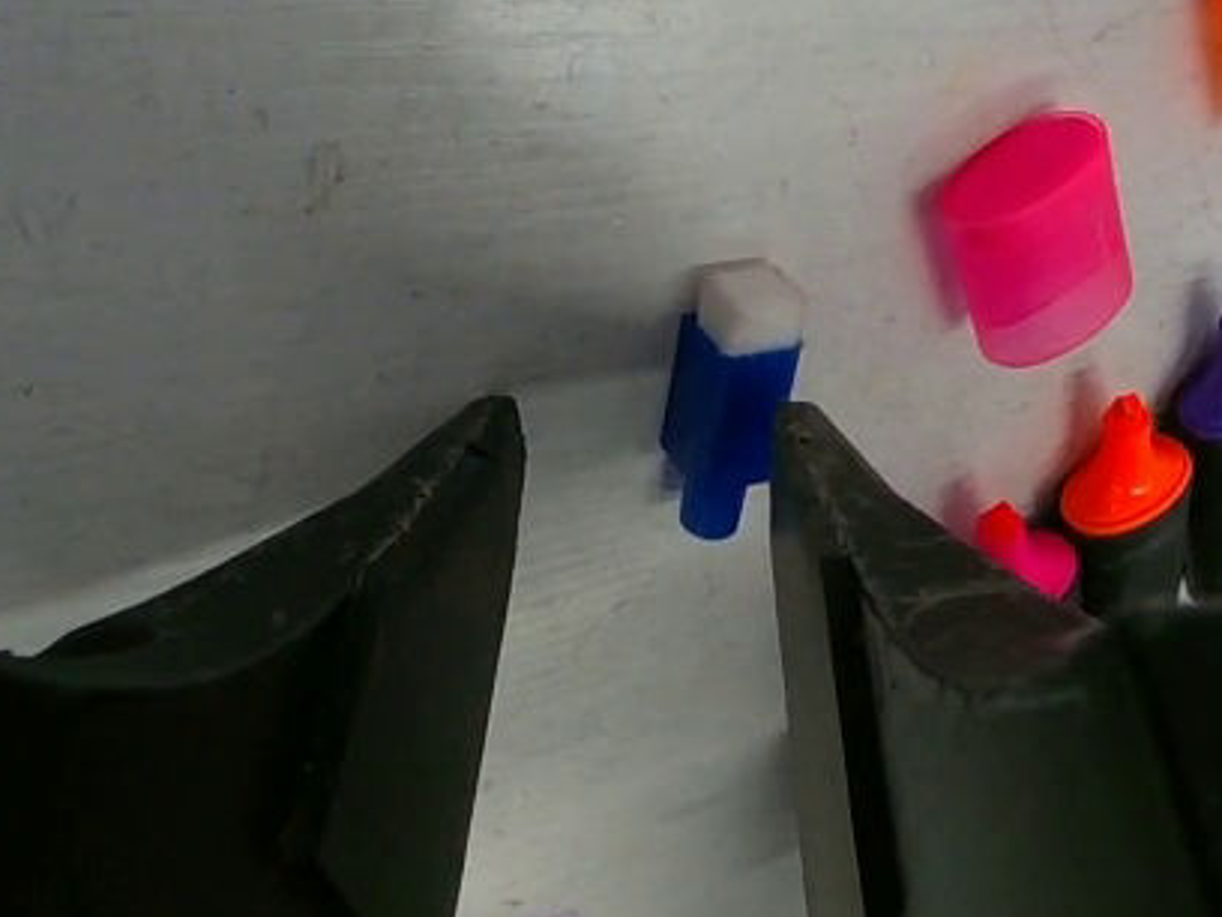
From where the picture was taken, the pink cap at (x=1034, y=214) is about 15.7 cm away.
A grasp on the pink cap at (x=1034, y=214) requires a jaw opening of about 2.4 cm.
